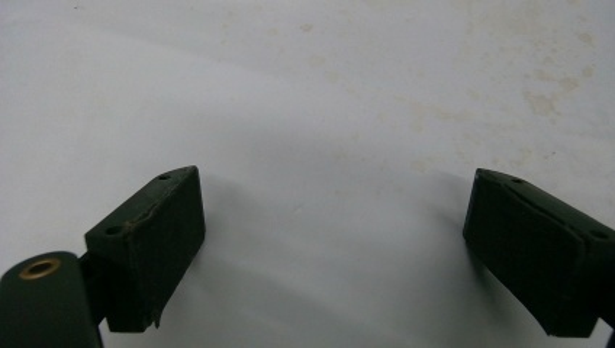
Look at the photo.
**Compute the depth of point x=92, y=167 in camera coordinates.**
The camera is 0.110m from point x=92, y=167.

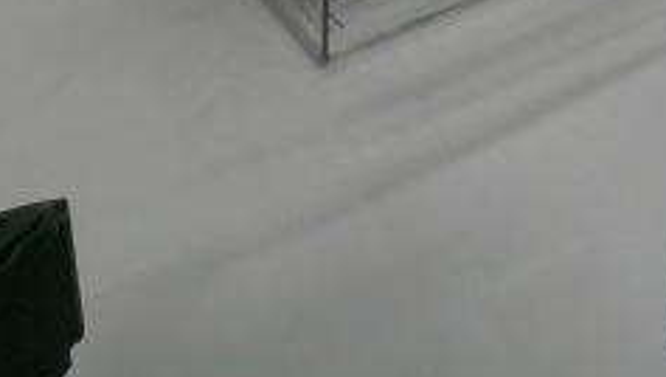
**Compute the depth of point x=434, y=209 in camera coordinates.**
The camera is 0.168m from point x=434, y=209.

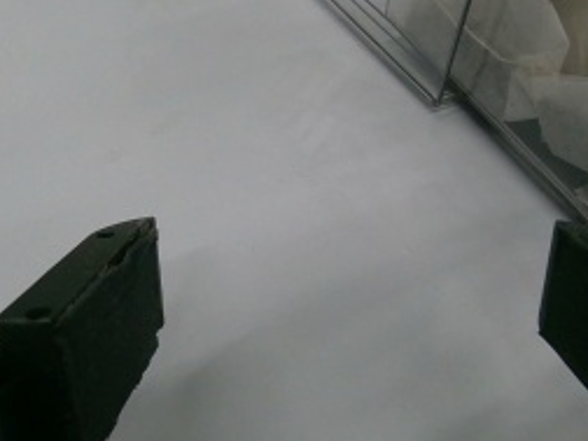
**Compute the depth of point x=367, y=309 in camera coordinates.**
The camera is 0.123m from point x=367, y=309.

